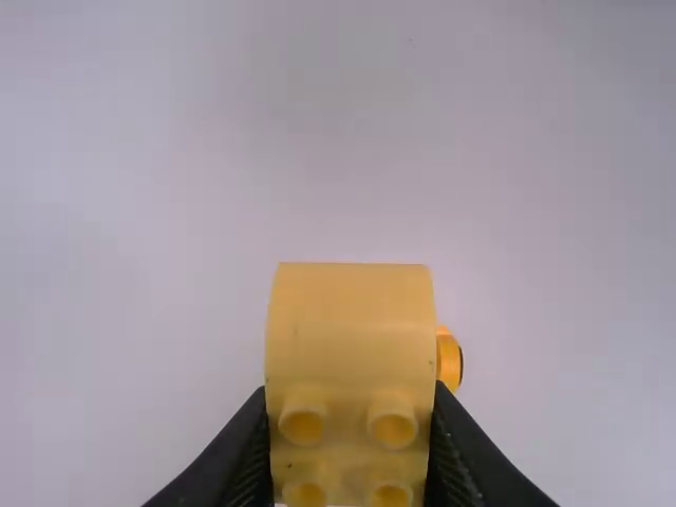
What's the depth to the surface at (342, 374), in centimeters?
8
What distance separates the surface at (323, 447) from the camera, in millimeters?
80
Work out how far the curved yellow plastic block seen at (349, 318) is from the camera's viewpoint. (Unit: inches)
3
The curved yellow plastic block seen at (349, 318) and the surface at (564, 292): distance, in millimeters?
245
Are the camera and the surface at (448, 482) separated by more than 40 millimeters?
Yes
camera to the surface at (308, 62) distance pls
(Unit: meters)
0.32
